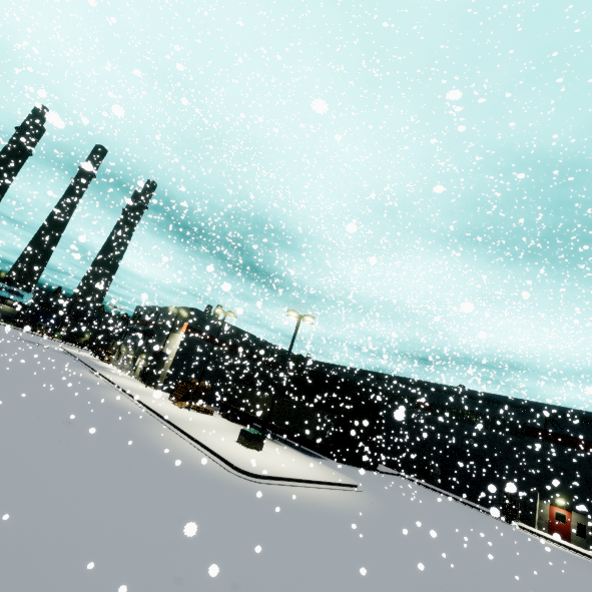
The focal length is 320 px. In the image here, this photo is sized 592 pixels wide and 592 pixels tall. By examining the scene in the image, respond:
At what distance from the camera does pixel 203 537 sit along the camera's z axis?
8641mm

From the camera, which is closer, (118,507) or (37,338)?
(118,507)

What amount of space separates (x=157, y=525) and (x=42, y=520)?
2.66m

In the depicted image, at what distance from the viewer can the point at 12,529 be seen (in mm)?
6467

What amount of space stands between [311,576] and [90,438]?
10752 millimetres

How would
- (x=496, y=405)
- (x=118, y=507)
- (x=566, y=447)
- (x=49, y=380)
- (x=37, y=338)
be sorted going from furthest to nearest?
(x=37, y=338), (x=496, y=405), (x=566, y=447), (x=49, y=380), (x=118, y=507)

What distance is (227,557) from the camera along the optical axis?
26.4 feet

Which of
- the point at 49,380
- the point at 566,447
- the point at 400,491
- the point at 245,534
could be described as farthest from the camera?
the point at 566,447

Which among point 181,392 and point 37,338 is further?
point 37,338

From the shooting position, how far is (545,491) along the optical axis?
2862cm

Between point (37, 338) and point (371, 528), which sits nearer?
point (371, 528)

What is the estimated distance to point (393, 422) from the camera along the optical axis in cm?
4035

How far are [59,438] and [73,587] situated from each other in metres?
8.86

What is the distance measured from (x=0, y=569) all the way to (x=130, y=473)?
6.27 metres

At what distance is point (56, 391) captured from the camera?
68.2ft

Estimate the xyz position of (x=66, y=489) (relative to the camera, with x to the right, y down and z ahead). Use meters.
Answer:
(-6.37, 5.40, 8.77)

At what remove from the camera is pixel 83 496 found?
870 centimetres

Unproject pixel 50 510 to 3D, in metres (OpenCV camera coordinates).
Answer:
(-5.87, 5.16, 7.56)

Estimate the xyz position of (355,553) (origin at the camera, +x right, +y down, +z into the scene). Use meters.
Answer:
(2.02, 8.87, 10.89)

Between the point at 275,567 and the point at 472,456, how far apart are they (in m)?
33.1

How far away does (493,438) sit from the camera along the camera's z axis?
108 ft

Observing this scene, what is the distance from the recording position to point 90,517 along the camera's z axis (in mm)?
7816

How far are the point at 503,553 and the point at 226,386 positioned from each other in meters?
34.6
